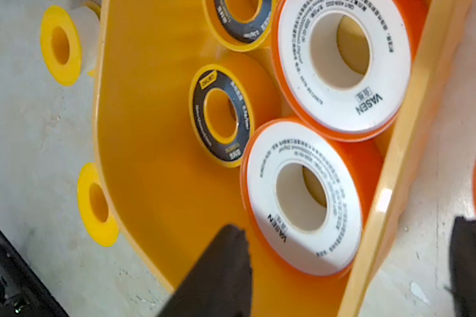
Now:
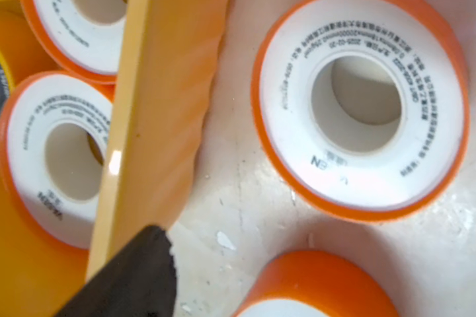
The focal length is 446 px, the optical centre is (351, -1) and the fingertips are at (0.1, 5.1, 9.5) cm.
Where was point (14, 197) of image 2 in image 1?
[249, 214]
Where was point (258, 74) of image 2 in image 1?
out of view
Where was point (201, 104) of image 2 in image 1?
[415, 170]
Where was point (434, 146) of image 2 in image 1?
out of view
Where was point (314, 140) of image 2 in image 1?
out of view
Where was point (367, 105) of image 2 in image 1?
out of view
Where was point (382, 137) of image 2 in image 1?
out of view
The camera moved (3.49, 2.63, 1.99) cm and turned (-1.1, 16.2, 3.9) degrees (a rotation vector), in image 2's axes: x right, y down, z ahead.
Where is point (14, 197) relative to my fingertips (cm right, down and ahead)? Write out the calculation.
Match in image 1: (249, 214)
Lens distortion: small
Without the rotation = (249, 214) rotated by (1.1, -16.2, -3.9) degrees = (122, 238)
Shift in x = 122 - 14 = 108 px
Pixels from centre = 122 - 351 = -229 px
Depth = (focal length * move right - pixels from centre * move ahead) / shift = (446 * 3.49 - (-229) * 1.99) / 108 = (1556.54 - (-455.71)) / 108 = 2012.25 / 108 = 18.6 cm
Right of the camera ≈ -14.1 cm
Down from the camera ≈ 7.8 cm
Offset = (right, down, depth) - fingertips = (-14.1, 7.8, 18.6) - (0.1, 5.1, 9.5) = (-14.2, 2.7, 9.1) cm
Would the fingertips close on that exact spot? no
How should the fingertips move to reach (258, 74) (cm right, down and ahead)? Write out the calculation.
Match in image 1: out of view, so can't triangulate
Estimated depth ≈ 15.1 cm
Right of the camera = (x - centre x) * depth / focal length = (258 - 351) * 15.1 / 446 = -3.1 cm
Down from the camera = (y - centre y) * depth / focal length = (74 - (-1)) * 15.1 / 446 = 2.5 cm
Offset = (right, down, depth) - fingertips = (-3.1, 2.5, 15.1) - (0.1, 5.1, 9.5) = (-3.2, -2.6, 5.6) cm
Would the fingertips close on that exact spot? no
